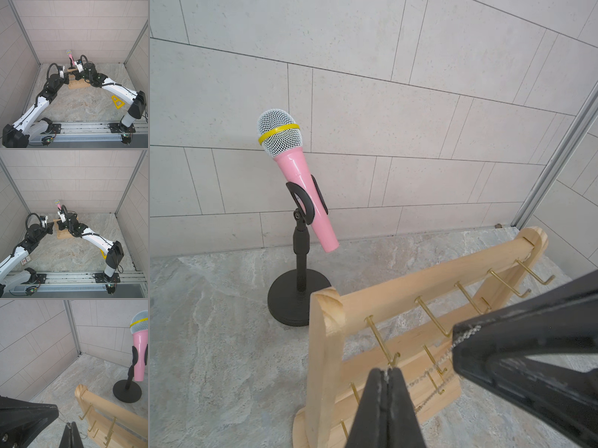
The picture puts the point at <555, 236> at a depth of 712 mm.
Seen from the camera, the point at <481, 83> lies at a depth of 504 mm.
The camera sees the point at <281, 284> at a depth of 454 mm.
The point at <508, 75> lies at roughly 511 mm from the camera.
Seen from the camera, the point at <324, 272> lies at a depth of 511 mm.
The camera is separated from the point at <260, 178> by 476 mm.
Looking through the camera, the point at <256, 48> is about 370 mm away.
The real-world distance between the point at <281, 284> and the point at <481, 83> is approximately 532 mm.
